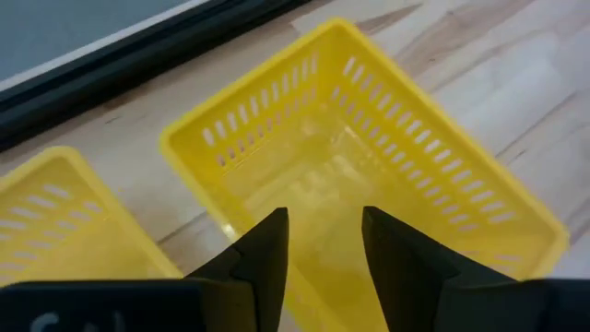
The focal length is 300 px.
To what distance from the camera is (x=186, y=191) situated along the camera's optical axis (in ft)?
0.580

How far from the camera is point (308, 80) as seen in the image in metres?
0.174

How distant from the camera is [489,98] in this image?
0.221 meters

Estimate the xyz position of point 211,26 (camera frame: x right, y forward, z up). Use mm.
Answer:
(-58, 199, 96)

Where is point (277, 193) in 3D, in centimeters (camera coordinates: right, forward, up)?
(-1.2, 18.1, -1.4)

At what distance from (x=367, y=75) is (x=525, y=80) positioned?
0.517 feet

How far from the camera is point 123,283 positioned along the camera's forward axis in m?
0.036

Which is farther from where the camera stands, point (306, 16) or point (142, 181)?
point (306, 16)

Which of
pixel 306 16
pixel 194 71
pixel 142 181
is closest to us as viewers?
pixel 142 181

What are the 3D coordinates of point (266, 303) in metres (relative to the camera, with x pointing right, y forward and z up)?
(-0.007, 0.069, -0.031)

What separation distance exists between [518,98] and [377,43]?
0.115 m

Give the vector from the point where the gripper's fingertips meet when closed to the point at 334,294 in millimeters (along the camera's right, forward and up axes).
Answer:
(10, 57, -51)

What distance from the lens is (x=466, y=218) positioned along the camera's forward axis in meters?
0.168

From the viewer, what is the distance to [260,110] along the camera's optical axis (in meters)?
0.162

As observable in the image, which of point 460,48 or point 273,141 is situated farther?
point 460,48

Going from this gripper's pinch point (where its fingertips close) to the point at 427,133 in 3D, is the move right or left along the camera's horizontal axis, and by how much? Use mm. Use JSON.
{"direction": "right", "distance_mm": 58}

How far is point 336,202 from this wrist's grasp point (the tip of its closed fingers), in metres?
0.075

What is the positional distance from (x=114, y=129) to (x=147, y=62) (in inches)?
1.86

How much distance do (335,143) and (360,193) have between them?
0.119ft

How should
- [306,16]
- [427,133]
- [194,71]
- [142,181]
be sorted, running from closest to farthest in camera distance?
[427,133] < [142,181] < [194,71] < [306,16]

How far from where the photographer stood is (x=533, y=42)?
0.796 ft

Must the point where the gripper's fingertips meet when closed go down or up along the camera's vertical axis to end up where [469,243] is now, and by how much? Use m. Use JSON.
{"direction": "down", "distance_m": 0.023}

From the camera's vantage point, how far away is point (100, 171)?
17.5 cm

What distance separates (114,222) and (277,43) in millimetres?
158

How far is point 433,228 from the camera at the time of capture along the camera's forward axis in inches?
7.23

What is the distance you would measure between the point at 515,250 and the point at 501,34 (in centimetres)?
19.0
